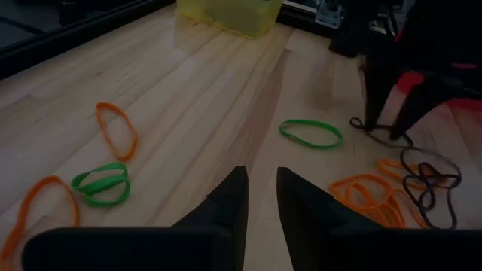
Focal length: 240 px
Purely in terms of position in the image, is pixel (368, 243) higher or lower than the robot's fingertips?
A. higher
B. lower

B

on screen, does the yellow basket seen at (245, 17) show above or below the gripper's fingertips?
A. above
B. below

A

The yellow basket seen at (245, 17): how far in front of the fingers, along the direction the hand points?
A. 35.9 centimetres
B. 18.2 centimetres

A

